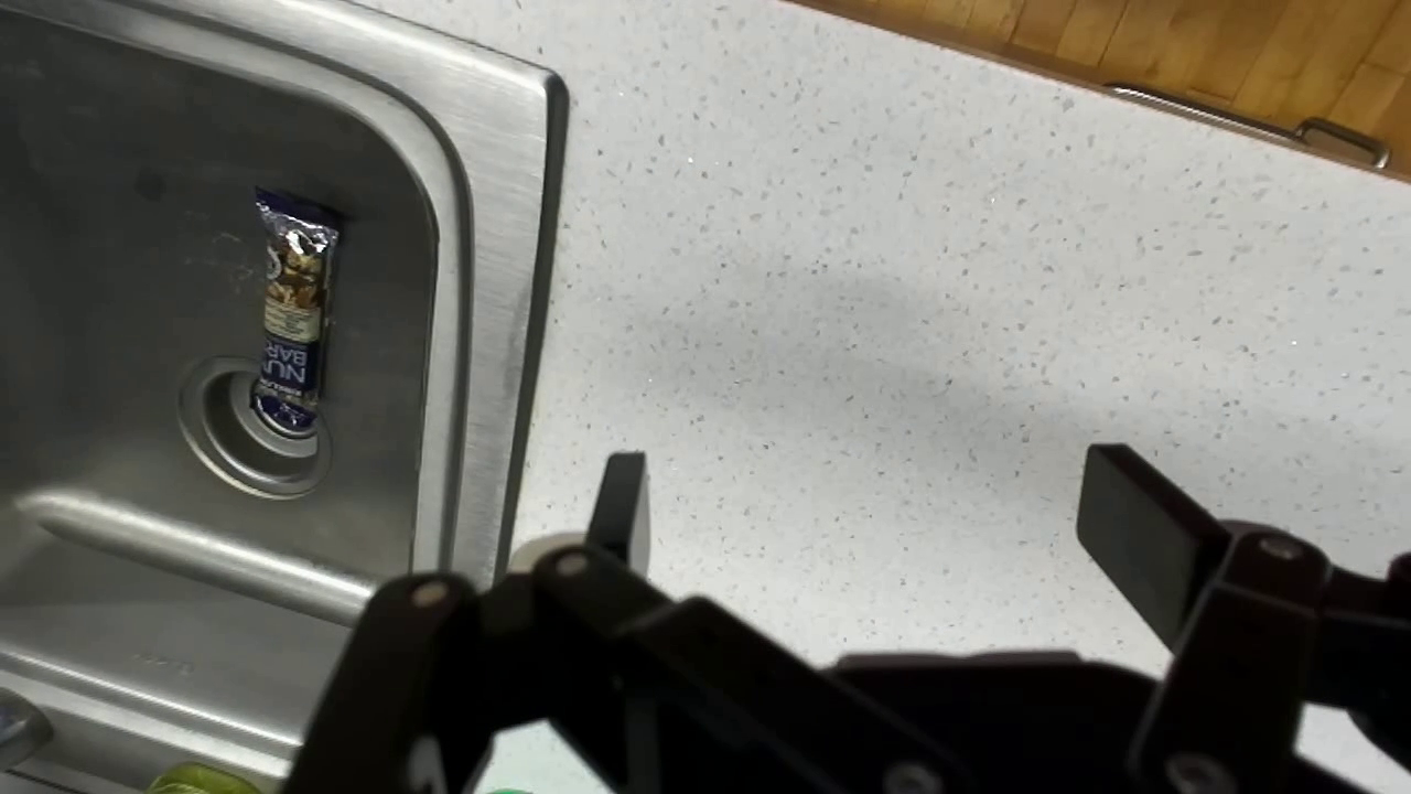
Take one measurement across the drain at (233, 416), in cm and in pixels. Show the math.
True size ≈ 11.3 cm
Opposite edges: (187, 375), (312, 487)
Apparent size = √((312 - 187)² + (487 - 375)²) = 168 px
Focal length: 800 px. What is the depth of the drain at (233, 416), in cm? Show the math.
Depth = focal length × true size / apparent size = 800 × 11.3 / 168 = 53.8 cm
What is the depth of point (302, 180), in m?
0.466
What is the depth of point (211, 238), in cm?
49.6
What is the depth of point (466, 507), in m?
0.393
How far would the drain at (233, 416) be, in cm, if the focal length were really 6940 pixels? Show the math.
Depth = focal length × true size / apparent size = 6940 × 11.3 / 168 = 466.8 cm
